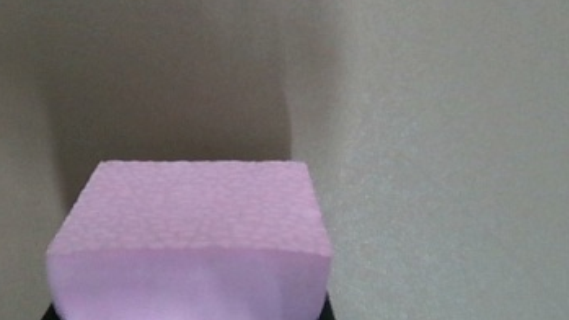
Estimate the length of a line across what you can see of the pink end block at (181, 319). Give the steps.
Actual size ≈ 5.3 cm
Edge pixels: (64, 319), (315, 319)
Apparent size = 315 − 64 = 251 px
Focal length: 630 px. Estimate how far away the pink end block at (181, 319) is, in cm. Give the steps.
Distance from the camera = focal length × actual size / apparent size = 630 × 5.3 / 251 = 13.3 cm
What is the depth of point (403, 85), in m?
0.192
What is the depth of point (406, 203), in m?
0.200
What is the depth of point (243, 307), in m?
0.133
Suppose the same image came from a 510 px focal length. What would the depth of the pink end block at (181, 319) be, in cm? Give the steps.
Distance from the camera = focal length × actual size / apparent size = 510 × 5.3 / 251 = 10.8 cm
